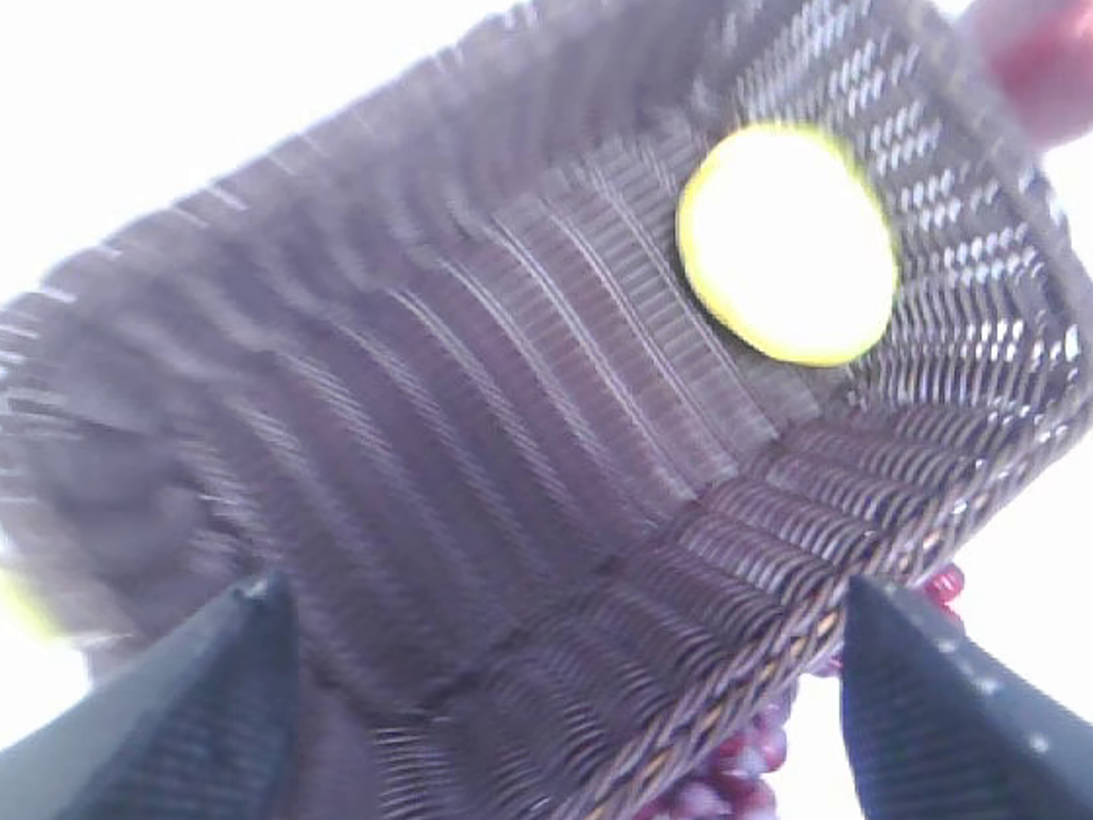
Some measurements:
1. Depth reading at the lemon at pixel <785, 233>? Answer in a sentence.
The camera is 38 centimetres from the lemon at pixel <785, 233>.
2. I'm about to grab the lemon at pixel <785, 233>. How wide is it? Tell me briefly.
Maybe 8 centimetres.
